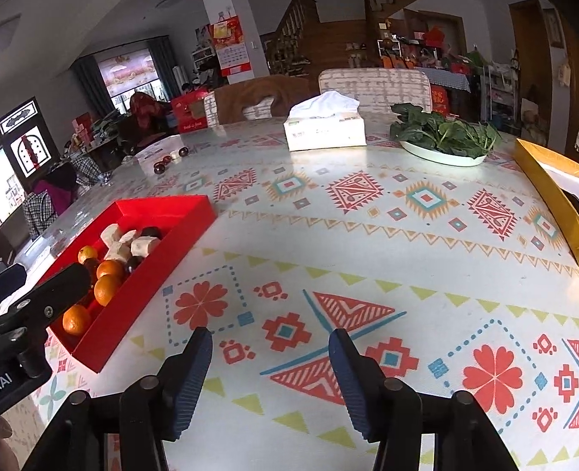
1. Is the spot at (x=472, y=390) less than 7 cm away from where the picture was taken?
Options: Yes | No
No
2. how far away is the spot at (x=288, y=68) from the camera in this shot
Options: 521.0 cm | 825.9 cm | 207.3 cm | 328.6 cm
328.6 cm
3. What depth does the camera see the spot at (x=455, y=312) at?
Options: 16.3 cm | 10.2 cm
16.3 cm
